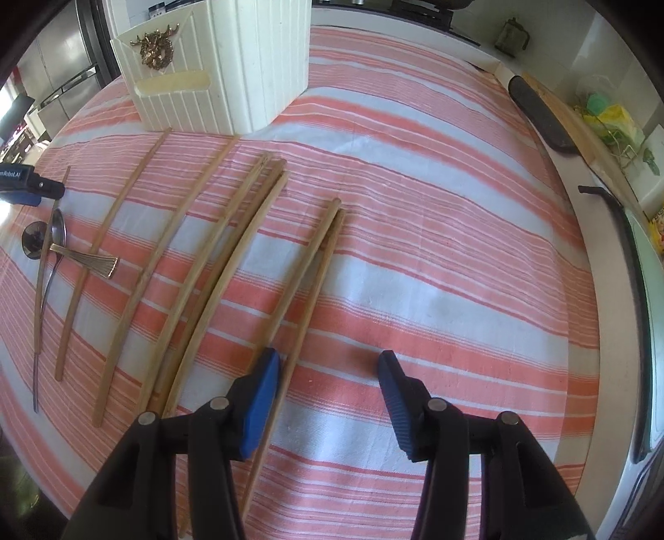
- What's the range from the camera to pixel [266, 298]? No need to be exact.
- 5 inches
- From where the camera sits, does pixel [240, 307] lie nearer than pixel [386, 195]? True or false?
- true
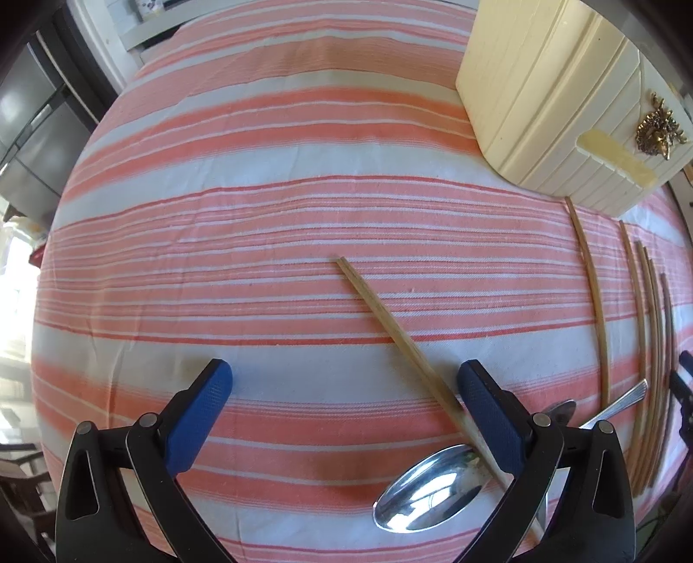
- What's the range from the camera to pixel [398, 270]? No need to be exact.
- 5 inches
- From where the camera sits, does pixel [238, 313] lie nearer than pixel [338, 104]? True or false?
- true
